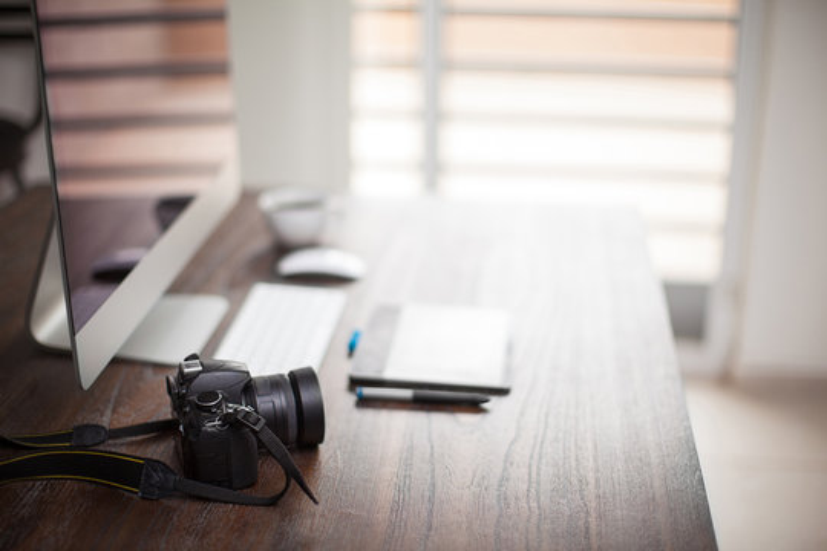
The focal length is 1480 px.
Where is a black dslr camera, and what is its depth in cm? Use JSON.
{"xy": [230, 397], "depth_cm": 145.5}
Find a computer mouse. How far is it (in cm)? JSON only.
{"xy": [320, 264], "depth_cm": 188.0}
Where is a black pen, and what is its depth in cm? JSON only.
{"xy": [421, 395], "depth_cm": 159.5}
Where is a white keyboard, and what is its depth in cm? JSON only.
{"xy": [282, 328], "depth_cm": 173.3}
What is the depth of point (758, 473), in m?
2.41
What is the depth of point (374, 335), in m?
1.71
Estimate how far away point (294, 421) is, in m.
1.49
